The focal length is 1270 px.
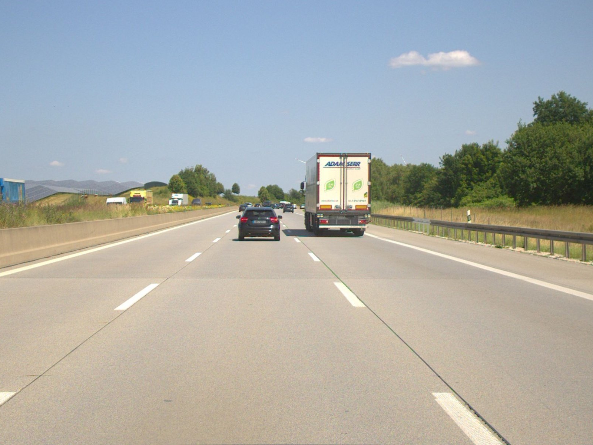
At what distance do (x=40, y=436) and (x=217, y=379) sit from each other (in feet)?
9.76

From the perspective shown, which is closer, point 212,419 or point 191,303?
point 212,419

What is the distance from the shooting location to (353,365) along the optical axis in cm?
1224

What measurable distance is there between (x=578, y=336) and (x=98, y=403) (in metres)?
7.10

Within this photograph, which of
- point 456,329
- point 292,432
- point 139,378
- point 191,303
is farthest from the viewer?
point 191,303

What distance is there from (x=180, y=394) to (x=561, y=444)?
11.1 ft

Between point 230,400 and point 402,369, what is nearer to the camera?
point 230,400

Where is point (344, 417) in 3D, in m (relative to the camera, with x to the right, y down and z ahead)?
(0.35, 1.41, 9.27)

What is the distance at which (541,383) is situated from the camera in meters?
11.0

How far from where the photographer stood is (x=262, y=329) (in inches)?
615

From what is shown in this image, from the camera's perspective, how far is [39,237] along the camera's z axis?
34.2 m

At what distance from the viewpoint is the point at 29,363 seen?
12288 mm

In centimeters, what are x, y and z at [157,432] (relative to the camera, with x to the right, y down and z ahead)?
(-95, 142, 865)

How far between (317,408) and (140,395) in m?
1.56

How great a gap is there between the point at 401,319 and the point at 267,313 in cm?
214

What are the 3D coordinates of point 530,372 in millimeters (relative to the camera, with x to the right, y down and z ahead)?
(2167, 1381, 11827)

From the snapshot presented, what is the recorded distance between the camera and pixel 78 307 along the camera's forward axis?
740 inches

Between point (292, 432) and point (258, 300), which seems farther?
point (258, 300)

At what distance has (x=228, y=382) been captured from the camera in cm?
1102

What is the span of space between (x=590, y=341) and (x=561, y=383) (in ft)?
11.7

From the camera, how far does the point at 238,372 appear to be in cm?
1167

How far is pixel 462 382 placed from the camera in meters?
11.2

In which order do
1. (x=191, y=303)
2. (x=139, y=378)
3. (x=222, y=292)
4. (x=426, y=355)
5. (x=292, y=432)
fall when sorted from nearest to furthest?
(x=292, y=432) < (x=139, y=378) < (x=426, y=355) < (x=191, y=303) < (x=222, y=292)
